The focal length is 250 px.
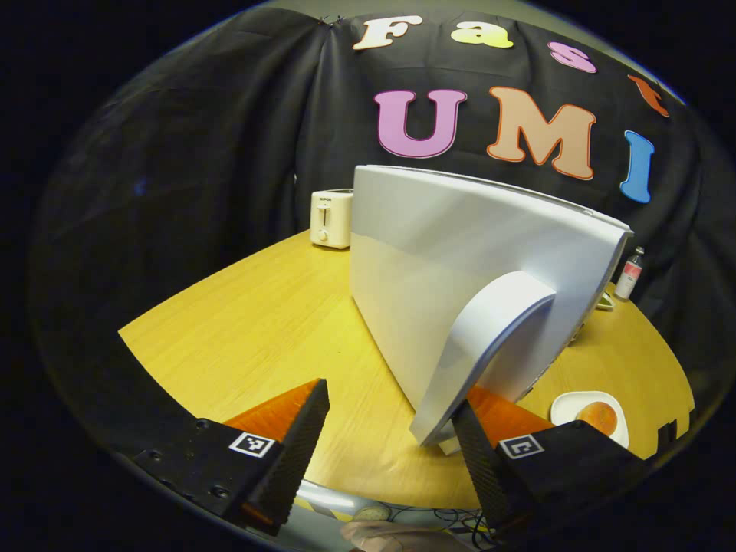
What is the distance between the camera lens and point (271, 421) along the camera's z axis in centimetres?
8.6

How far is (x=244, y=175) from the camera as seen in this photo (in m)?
0.68

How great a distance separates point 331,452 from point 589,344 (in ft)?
1.50

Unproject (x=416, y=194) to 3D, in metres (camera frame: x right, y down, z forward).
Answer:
(0.033, -0.066, 0.162)

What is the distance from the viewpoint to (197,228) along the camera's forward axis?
563 mm

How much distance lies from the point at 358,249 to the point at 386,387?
0.647 feet

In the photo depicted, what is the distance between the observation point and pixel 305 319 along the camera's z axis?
14.19 inches

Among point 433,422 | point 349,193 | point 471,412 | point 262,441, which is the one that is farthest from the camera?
point 349,193

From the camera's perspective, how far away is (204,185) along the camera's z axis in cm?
53.8

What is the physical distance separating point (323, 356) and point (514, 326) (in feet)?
0.85

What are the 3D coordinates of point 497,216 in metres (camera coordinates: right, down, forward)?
(0.058, -0.031, 0.098)

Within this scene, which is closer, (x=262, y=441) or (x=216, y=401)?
(x=262, y=441)

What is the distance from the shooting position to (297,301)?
0.40 m

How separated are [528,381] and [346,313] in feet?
1.02

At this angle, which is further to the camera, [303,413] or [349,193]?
[349,193]

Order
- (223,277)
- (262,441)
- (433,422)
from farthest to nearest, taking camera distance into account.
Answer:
(223,277), (433,422), (262,441)

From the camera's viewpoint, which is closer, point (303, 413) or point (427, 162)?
point (303, 413)

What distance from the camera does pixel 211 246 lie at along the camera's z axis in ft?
2.05

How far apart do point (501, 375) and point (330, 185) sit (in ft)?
2.87

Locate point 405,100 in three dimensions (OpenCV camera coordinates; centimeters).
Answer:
(10.0, -64.1, 58.9)

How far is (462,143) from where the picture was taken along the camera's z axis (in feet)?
1.91

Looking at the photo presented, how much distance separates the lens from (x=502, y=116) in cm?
47.1

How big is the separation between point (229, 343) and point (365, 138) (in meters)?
0.79
